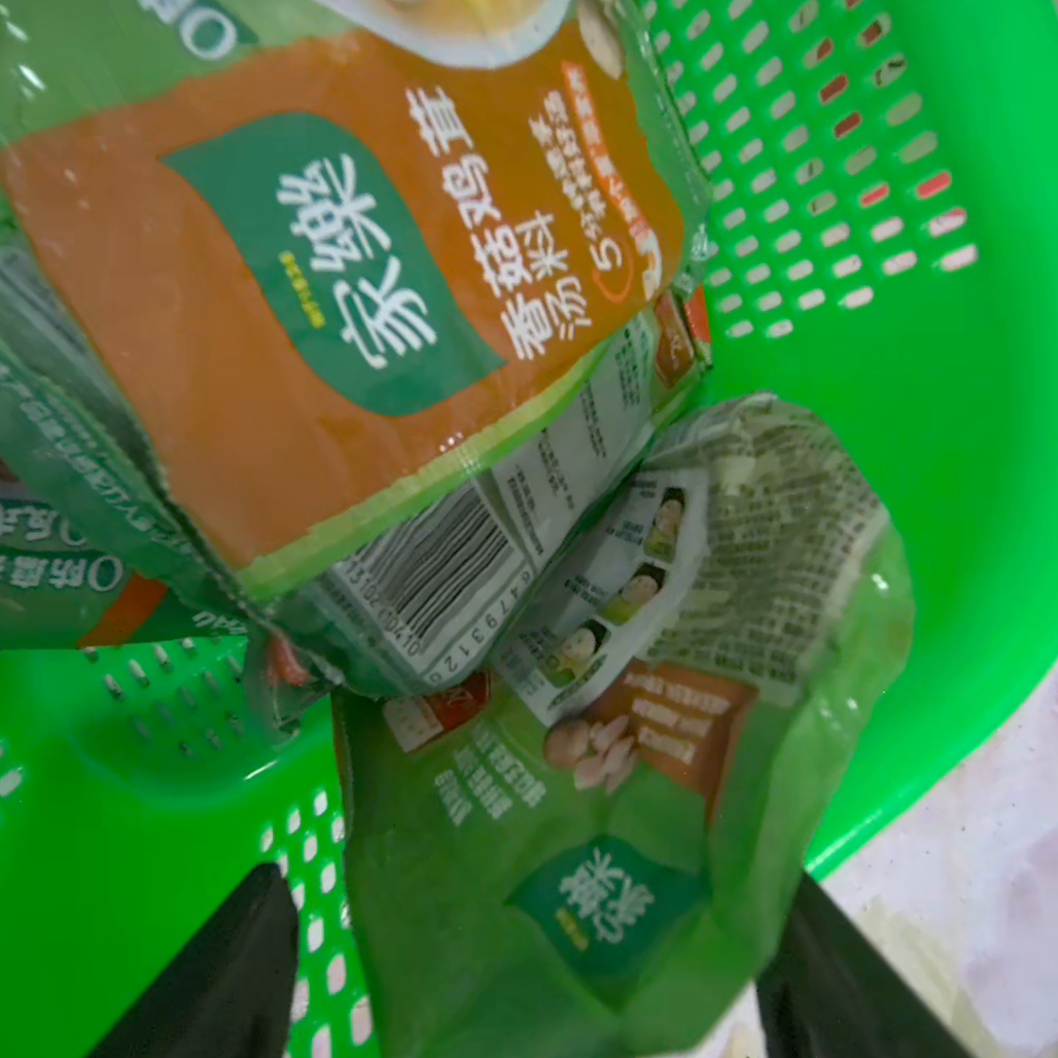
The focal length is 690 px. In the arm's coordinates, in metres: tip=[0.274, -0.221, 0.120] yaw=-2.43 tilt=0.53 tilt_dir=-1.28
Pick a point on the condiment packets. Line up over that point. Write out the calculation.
Condiment packets: at (340, 334)
Where the gripper would land: (524, 898)
Error right in the image ≈ -0.025 m
Error up in the image ≈ 0.075 m
Image right, in the arm's axes = (cos(yaw), sin(yaw)) = (cos(-2.43), sin(-2.43)) = (-0.757, -0.653)
Image up, in the arm's axes = (-sin(yaw), cos(yaw)) = (0.653, -0.757)
Move = error right × image right + error up × image up = -0.025 × (-0.757, -0.653) + 0.075 × (0.653, -0.757) = (0.068, -0.040) m
New position = tip + move = (0.274, -0.221) + (0.068, -0.040) = (0.342, -0.261) m
Length of the move = √(0.068² + (-0.040)²) = 0.079 m
Lined up already (within 0.02 m)? 0.079 ≥ 0.02, so no
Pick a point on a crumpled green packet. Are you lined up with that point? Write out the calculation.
Crumpled green packet: at (619, 762)
Where the gripper would land: (524, 898)
Error right in the image ≈ 0.017 m
Error up in the image ≈ 0.013 m
Image right, in the arm's axes = (cos(yaw), sin(yaw)) = (cos(-2.43), sin(-2.43)) = (-0.757, -0.653)
Image up, in the arm's axes = (-sin(yaw), cos(yaw)) = (0.653, -0.757)
Move = error right × image right + error up × image up = 0.017 × (-0.757, -0.653) + 0.013 × (0.653, -0.757) = (-0.004, -0.021) m
New position = tip + move = (0.274, -0.221) + (-0.004, -0.021) = (0.270, -0.242) m
Length of the move = √((-0.004)² + (-0.021)²) = 0.021 m
Lined up (within 0.02 m)? 0.021 ≥ 0.02, so no
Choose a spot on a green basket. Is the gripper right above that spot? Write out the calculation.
Green basket: at (992, 439)
Where the gripper would land: (524, 898)
Error right in the image ≈ 0.097 m
Error up in the image ≈ 0.063 m
Image right, in the arm's axes = (cos(yaw), sin(yaw)) = (cos(-2.43), sin(-2.43)) = (-0.757, -0.653)
Image up, in the arm's axes = (-sin(yaw), cos(yaw)) = (0.653, -0.757)
Move = error right × image right + error up × image up = 0.097 × (-0.757, -0.653) + 0.063 × (0.653, -0.757) = (-0.032, -0.111) m
New position = tip + move = (0.274, -0.221) + (-0.032, -0.111) = (0.242, -0.332) m
Length of the move = √((-0.032)² + (-0.111)²) = 0.116 m
Lined up (within 0.02 m)? 0.116 ≥ 0.02, so no
